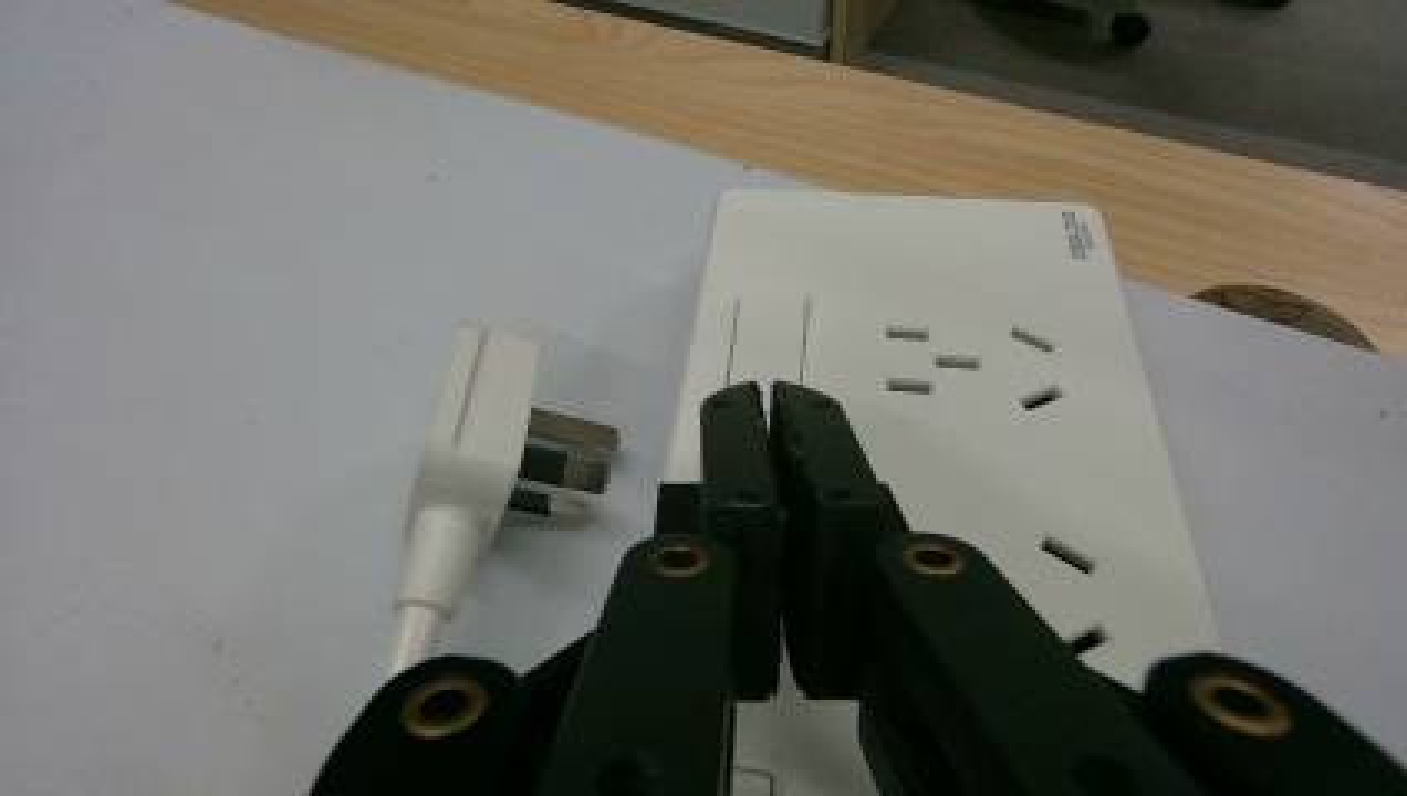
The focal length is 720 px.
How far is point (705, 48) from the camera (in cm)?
29.7
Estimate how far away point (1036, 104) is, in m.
1.290
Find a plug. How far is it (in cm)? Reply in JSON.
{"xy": [482, 436], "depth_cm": 12.1}
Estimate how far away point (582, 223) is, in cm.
20.3
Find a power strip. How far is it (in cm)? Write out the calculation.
Position in the image: (944, 436)
Opposite edges: (691, 354), (1165, 456)
Apparent size = √((1165 - 691)² + (456 - 354)²) = 485 px
Physical size ≈ 8.5 cm
Depth = focal length × physical size / apparent size = 720 × 8.5 / 485 = 12.6 cm
